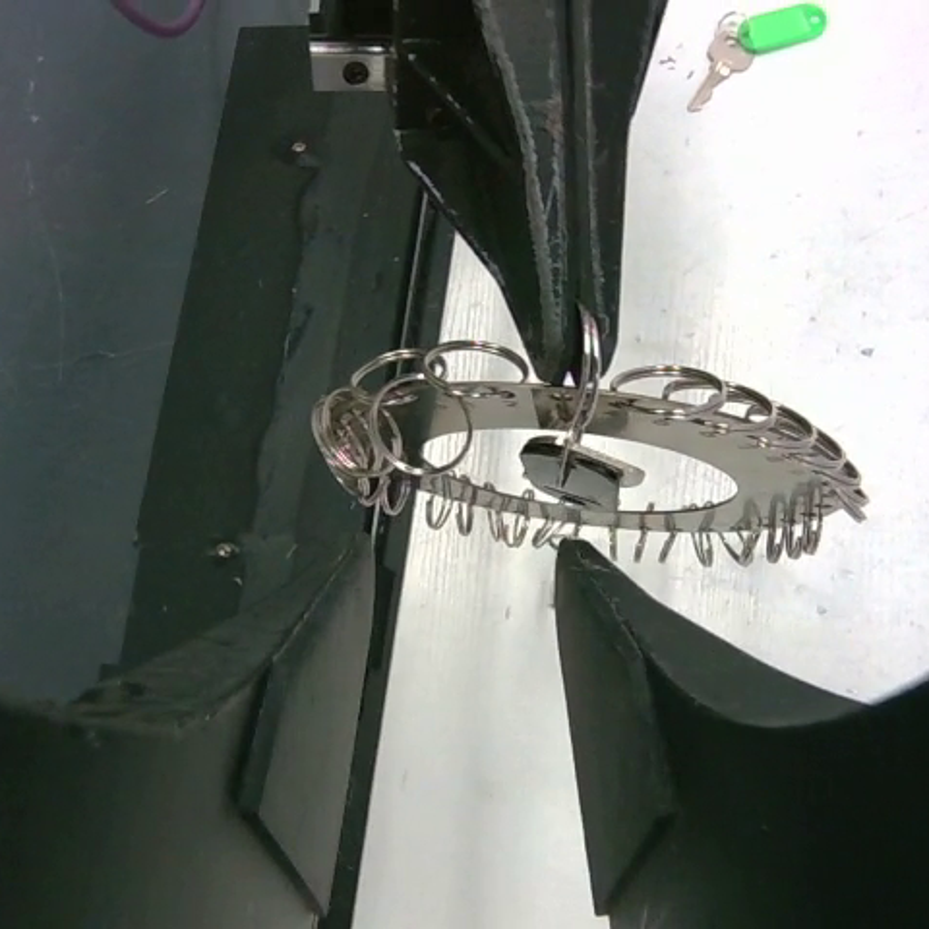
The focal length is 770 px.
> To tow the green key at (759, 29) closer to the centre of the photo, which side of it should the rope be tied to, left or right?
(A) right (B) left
B
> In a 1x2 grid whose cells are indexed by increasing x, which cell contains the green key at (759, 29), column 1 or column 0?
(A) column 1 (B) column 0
A
